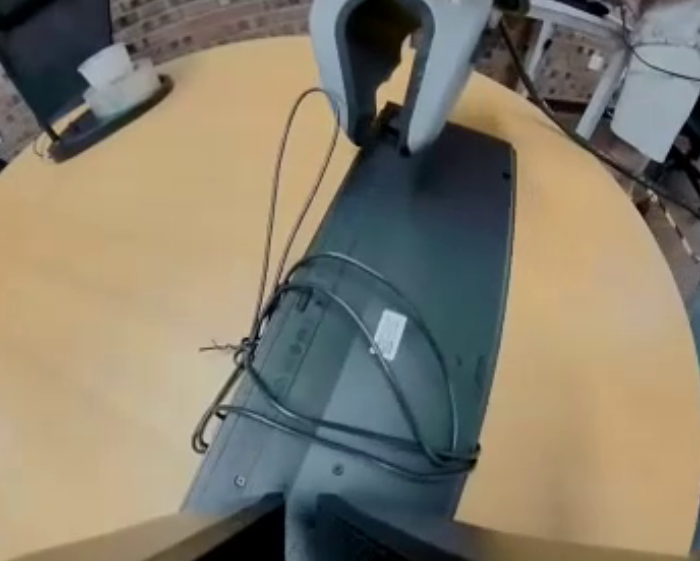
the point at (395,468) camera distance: 13.2 cm
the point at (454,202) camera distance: 22.0 cm
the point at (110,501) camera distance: 12.3 cm
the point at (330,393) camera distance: 14.8 cm
